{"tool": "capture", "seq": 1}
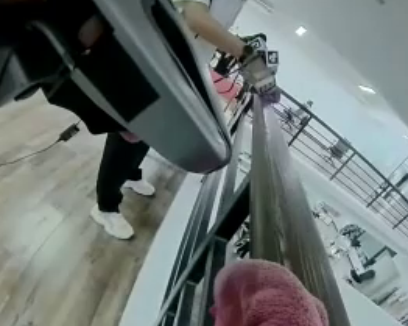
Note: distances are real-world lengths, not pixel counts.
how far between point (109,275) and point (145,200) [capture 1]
2.4 ft
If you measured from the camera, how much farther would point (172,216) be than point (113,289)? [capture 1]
1.7 ft
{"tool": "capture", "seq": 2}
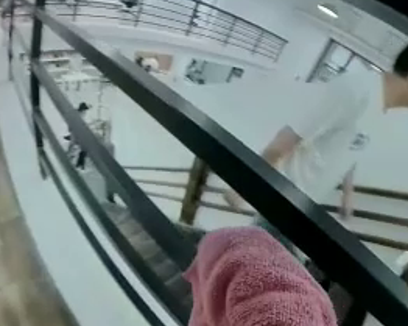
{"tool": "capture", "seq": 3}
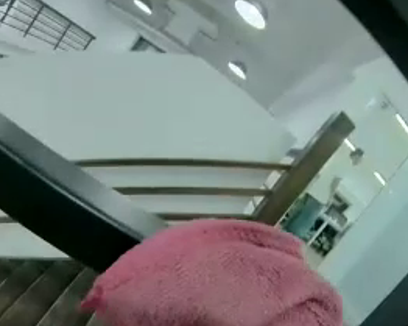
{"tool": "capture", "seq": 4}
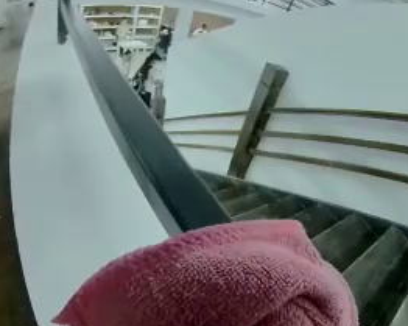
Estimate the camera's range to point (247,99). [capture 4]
7.7 ft
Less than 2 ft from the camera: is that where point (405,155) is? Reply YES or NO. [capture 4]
NO
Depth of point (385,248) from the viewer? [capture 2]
4.1 ft
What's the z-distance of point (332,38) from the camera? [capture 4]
5.0 ft
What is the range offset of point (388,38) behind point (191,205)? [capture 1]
4.5 ft
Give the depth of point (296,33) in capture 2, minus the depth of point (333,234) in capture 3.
11.0 ft
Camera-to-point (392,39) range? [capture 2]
15.6 ft
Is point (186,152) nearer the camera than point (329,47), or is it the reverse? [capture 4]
point (329,47)
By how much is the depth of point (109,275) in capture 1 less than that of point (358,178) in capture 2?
0.7 ft
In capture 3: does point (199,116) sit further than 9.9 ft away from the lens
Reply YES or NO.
NO
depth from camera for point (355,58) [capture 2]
21.9 ft
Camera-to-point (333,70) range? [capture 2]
23.8 ft
